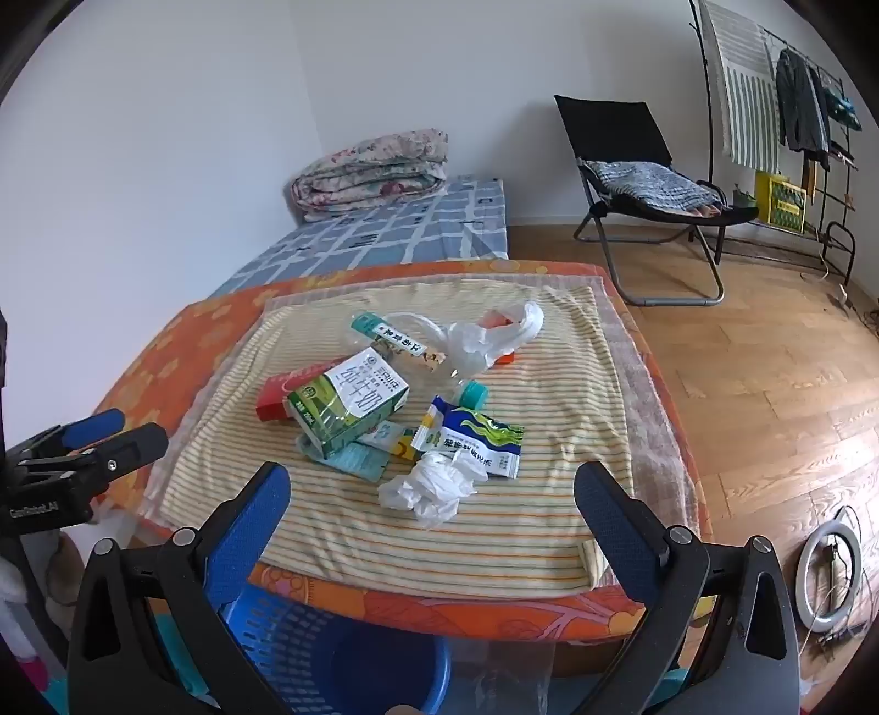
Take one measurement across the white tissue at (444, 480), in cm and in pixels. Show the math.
Actual size ~ 7.4 cm
Edge pixels: (403, 510), (476, 459)
Size in the image = sqrt((476 - 403)**2 + (510 - 459)**2) = 89 px
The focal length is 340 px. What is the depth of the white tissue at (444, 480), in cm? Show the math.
Depth = focal length * actual size / size in the image = 340 * 7.4 / 89 = 28.3 cm
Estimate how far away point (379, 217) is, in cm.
122.7
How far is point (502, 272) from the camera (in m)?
0.629
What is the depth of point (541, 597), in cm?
20.5
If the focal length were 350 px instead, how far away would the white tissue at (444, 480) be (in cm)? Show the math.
Depth = focal length * actual size / size in the image = 350 * 7.4 / 89 = 29.1 cm
